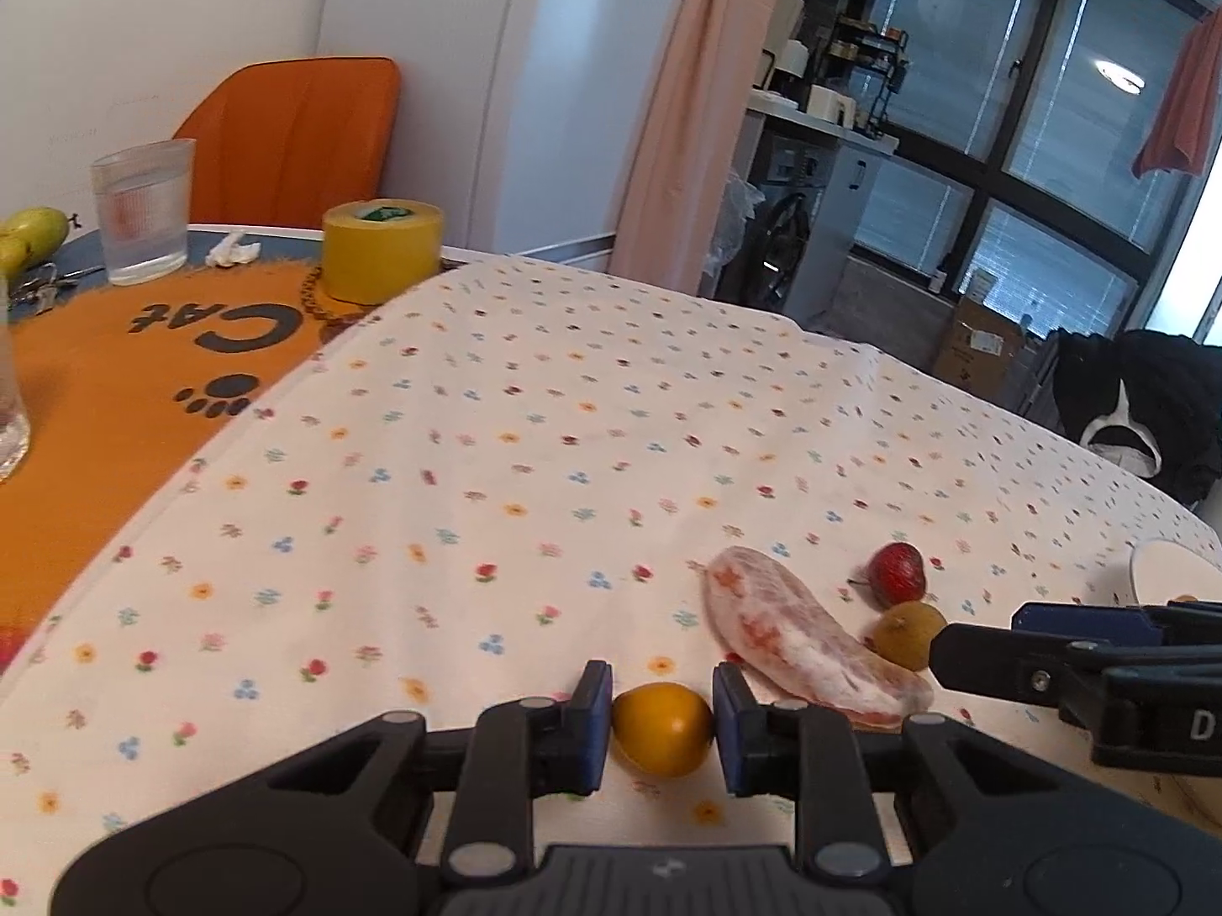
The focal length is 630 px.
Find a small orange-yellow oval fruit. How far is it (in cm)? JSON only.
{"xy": [662, 729], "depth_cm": 13.4}
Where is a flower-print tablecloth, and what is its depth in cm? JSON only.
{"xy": [505, 439], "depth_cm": 25.9}
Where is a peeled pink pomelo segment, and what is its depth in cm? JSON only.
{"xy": [795, 640], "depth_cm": 18.1}
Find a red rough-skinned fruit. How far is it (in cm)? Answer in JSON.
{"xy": [898, 573], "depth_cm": 22.6}
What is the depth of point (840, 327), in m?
2.69
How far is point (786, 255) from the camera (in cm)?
181.1
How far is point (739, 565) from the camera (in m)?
0.21
